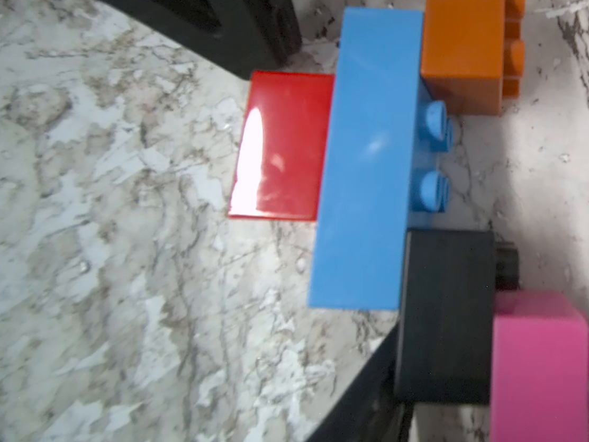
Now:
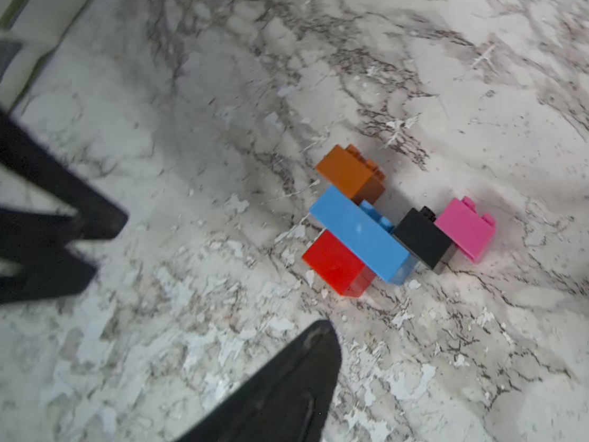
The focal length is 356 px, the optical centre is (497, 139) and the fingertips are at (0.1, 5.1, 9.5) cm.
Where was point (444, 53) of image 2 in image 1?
out of view
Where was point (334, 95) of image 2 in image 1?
out of view
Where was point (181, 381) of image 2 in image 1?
[33, 156]
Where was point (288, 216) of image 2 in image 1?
[325, 14]
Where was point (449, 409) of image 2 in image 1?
out of view
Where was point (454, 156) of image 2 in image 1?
out of view
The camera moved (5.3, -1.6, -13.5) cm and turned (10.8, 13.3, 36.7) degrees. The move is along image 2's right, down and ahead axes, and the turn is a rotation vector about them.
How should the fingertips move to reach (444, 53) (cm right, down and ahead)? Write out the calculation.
Match in image 1: out of view, so can't triangulate
Depth by eye ≈ 29.2 cm
Right of the camera ≈ -4.3 cm
Down from the camera ≈ -6.6 cm
From the fingertips = (right, down, depth) − fingertips = (-4.3, -6.6, 29.2) − (0.1, 5.1, 9.5) = (-4.4, -11.7, 19.7) cm
Would the fingertips close on that exact spot? no
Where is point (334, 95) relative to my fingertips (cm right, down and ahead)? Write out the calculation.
Match in image 1: out of view, so can't triangulate
Depth by eye ≈ 27.3 cm
Right of the camera ≈ -12.5 cm
Down from the camera ≈ -3.2 cm
From the fingertips = (right, down, depth) − fingertips = (-12.5, -3.2, 27.3) − (0.1, 5.1, 9.5) = (-12.6, -8.3, 17.8) cm
Would the fingertips close on that exact spot? no
